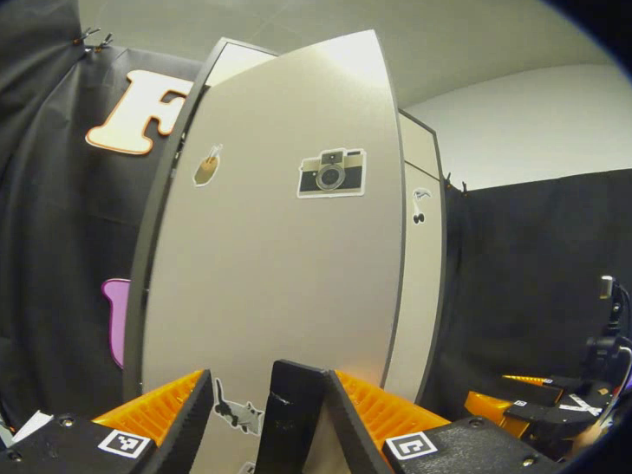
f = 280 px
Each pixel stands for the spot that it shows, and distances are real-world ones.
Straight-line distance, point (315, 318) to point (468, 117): 2264 millimetres.
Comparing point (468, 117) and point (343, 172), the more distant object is point (468, 117).
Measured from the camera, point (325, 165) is 180 millimetres away.
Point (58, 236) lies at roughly 401 millimetres from the camera.
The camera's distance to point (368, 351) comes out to 133 millimetres.
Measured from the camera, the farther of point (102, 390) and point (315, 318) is point (102, 390).
